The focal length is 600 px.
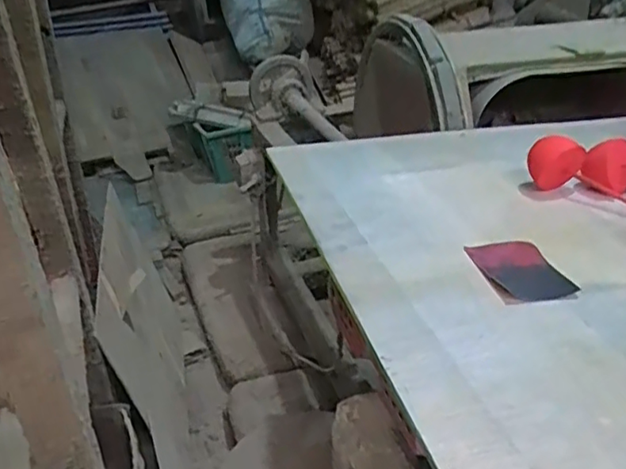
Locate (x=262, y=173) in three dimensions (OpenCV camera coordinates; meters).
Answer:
(-0.117, -0.142, 1.389)

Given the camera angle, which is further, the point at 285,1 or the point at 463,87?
the point at 285,1

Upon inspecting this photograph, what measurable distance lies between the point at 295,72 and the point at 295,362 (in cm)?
67.6

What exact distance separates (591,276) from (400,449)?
0.221m

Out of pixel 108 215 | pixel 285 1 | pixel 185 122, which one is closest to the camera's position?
pixel 108 215

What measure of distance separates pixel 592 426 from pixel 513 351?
4.9cm

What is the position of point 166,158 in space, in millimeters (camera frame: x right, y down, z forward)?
(-581, -304, 2384)

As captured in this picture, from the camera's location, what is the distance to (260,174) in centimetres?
139.0

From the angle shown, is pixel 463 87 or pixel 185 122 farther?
pixel 185 122

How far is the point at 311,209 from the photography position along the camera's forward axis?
0.419 m

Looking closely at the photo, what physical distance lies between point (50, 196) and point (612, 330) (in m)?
0.620

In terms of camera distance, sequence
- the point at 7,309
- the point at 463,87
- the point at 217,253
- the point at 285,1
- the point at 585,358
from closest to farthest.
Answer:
the point at 585,358
the point at 7,309
the point at 463,87
the point at 217,253
the point at 285,1

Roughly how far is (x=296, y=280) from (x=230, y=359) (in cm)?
24.3

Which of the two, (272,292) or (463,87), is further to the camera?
(272,292)

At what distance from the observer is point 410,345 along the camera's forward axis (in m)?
0.275

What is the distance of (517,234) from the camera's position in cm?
37.0

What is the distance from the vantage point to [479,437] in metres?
0.224

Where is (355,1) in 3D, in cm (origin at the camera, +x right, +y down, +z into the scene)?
(18.4, -101.2, 260.8)

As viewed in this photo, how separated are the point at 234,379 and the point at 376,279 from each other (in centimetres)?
105.3

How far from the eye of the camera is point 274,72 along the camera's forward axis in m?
1.373

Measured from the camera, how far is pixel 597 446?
21.9cm

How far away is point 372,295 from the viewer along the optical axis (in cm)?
31.4

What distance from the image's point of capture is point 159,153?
2.365 m
